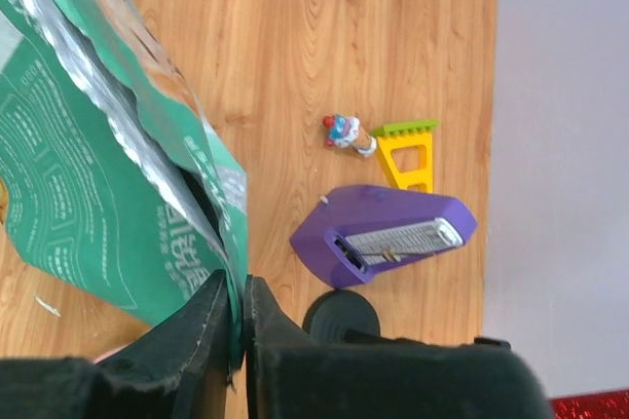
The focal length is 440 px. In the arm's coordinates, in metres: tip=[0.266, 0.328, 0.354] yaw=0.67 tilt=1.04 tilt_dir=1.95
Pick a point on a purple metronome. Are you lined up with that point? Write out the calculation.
Purple metronome: pixel (373, 228)
Spot straight below the gripper: (109, 279)
Offset right in the picture: about 0.238 m
Offset up in the picture: about 0.050 m
Picture right, in the arm's axes = (cos(yaw), sin(yaw)) = (cos(0.67), sin(0.67)) = (0.784, 0.621)
Picture up, in the arm's axes = (-sin(yaw), cos(yaw)) = (-0.621, 0.784)
Move = offset right * picture right + offset up * picture up = 0.238 * (0.784, 0.621) + 0.050 * (-0.621, 0.784) = (0.156, 0.187) m
Target = tip + move = (0.266, 0.328) + (0.156, 0.187) = (0.422, 0.515) m
Length of the move = sqrt(0.156^2 + 0.187^2) = 0.244 m
Lined up (within 0.02 m)? 0.244 >= 0.02, so no
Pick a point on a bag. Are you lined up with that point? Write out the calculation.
Bag: pixel (113, 175)
Spot straight below the gripper: (109, 279)
Offset right in the picture: about -0.036 m
Offset up in the picture: about 0.045 m
Picture right, in the arm's axes = (cos(yaw), sin(yaw)) = (cos(0.67), sin(0.67)) = (0.784, 0.621)
Picture up, in the arm's axes = (-sin(yaw), cos(yaw)) = (-0.621, 0.784)
Move = offset right * picture right + offset up * picture up = -0.036 * (0.784, 0.621) + 0.045 * (-0.621, 0.784) = (-0.056, 0.013) m
Target = tip + move = (0.266, 0.328) + (-0.056, 0.013) = (0.210, 0.341) m
Length of the move = sqrt((-0.056)^2 + 0.013^2) = 0.057 m
Lined up (within 0.02 m)? 0.057 >= 0.02, so no
